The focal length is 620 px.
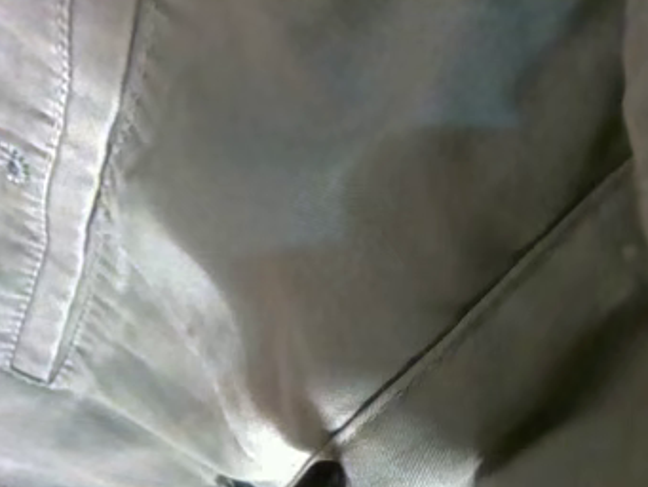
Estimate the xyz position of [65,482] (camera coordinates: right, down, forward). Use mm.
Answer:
(-83, 77, 209)

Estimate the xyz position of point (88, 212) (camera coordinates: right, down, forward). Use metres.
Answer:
(-0.054, -0.007, 0.155)

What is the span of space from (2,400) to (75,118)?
0.334ft

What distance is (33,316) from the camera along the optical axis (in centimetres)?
18.0

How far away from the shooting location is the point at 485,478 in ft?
0.388

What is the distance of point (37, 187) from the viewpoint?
6.16 inches

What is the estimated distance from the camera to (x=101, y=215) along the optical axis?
154 millimetres

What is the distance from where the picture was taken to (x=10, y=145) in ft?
0.502

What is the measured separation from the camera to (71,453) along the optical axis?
203 millimetres

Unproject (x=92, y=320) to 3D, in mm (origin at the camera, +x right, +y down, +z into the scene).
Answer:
(-61, 21, 174)

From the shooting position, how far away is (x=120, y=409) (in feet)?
0.621

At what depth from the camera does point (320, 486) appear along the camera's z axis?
8.2 centimetres

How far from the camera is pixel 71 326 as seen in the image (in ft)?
0.583
